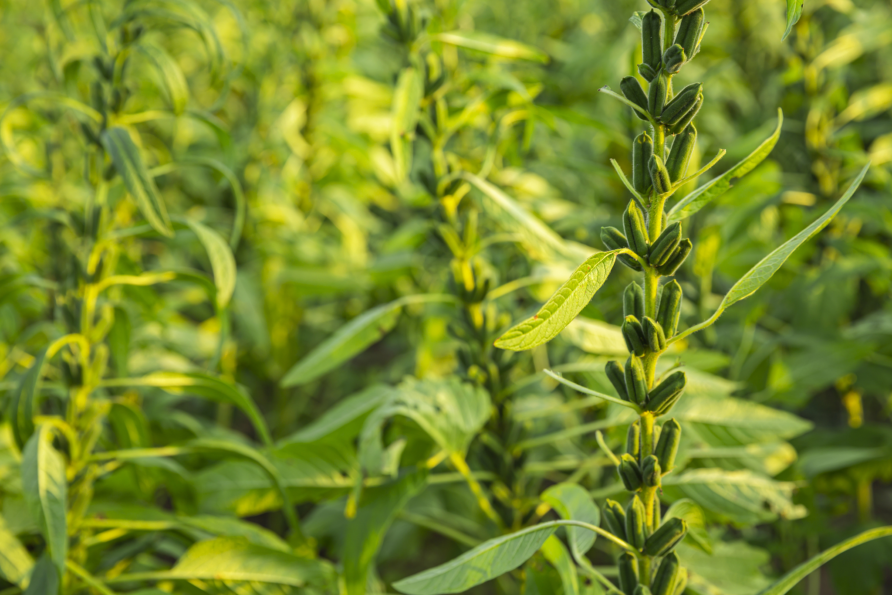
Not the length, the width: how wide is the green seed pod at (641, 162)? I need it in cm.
0.7 cm.

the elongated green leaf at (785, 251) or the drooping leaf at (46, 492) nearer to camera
The elongated green leaf.

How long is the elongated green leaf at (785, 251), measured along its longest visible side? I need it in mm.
87 mm.

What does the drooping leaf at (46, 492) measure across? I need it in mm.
24 mm.

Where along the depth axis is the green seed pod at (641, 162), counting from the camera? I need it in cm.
37.8 cm.

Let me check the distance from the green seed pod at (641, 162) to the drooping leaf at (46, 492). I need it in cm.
37.4 cm.

